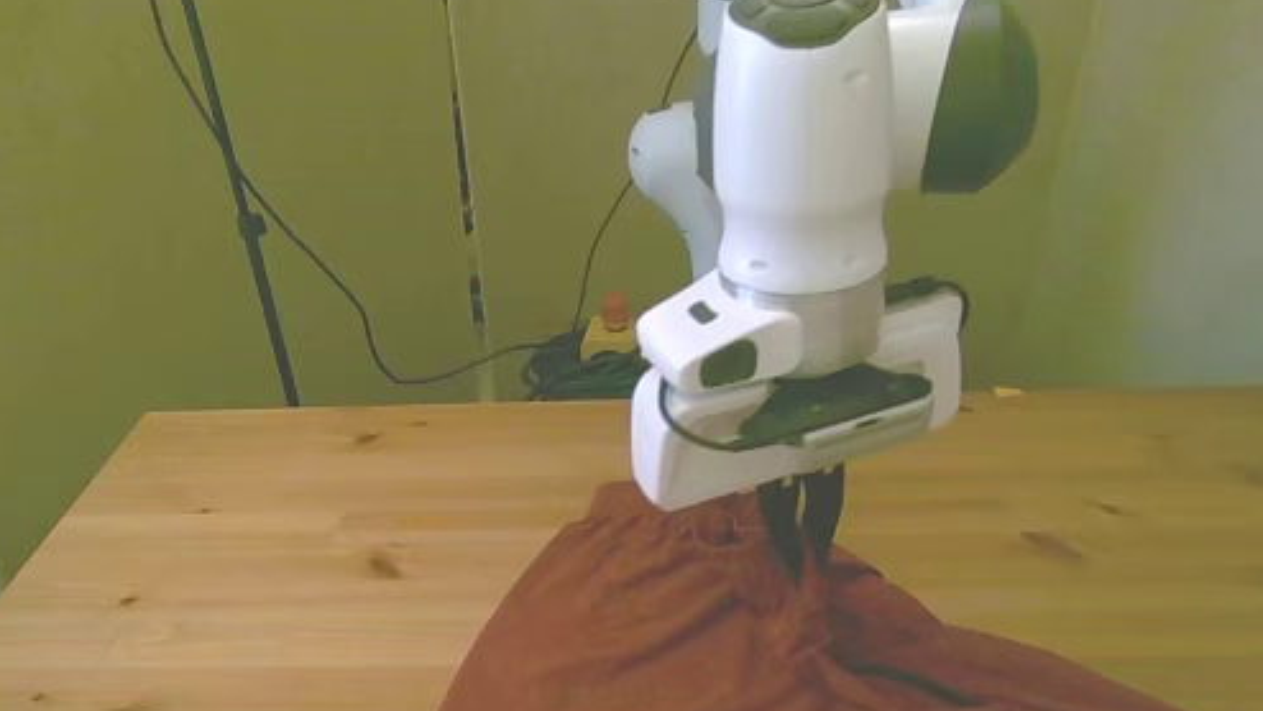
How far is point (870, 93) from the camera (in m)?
0.441
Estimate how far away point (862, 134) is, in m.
0.448
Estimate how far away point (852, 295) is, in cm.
49.1
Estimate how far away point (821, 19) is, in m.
0.431
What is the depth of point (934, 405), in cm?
58.3
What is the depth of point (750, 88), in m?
0.444
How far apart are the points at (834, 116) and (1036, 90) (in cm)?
14.8
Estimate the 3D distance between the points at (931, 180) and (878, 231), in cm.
7.3
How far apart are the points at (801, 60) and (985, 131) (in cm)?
13.5
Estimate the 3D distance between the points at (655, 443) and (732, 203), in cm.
12.8
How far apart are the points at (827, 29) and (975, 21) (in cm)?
12.8
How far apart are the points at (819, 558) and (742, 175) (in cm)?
26.3
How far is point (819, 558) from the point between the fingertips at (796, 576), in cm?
2.5
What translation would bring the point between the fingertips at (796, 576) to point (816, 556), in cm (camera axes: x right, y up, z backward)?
0.9, 1.5, 2.0
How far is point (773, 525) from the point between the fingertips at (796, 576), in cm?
5.5
